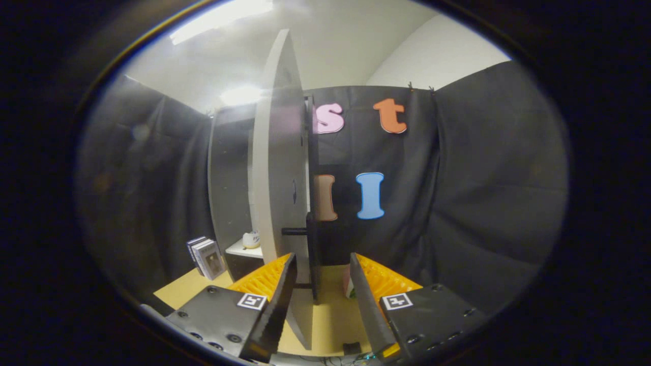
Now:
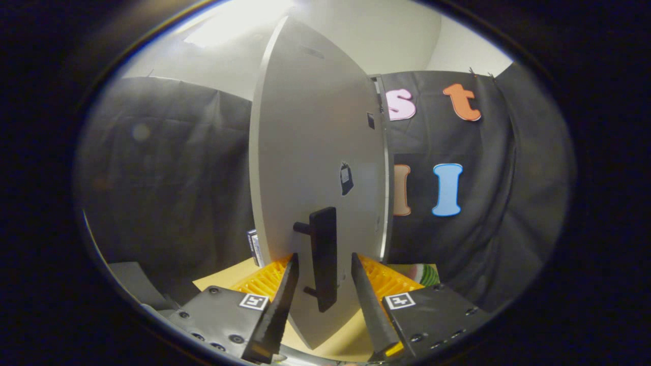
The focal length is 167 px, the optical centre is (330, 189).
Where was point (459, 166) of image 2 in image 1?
[380, 175]
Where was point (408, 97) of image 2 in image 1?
[338, 112]
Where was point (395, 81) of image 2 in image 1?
[329, 96]
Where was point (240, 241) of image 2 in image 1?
[181, 251]
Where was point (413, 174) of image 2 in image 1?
[337, 183]
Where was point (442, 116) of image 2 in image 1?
[368, 129]
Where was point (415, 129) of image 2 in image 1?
[340, 141]
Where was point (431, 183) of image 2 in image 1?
[355, 190]
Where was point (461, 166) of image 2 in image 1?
[383, 174]
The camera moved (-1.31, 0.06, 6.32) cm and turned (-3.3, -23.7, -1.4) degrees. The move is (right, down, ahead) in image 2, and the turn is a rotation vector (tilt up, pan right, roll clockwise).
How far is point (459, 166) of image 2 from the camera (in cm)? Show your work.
Same point in image 1: (380, 175)
Lens distortion: too large to triangulate
Estimated depth ≈ 60.9 cm
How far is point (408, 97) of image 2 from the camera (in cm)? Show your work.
Same point in image 1: (338, 112)
Lens distortion: too large to triangulate
Estimated depth ≈ 69.7 cm
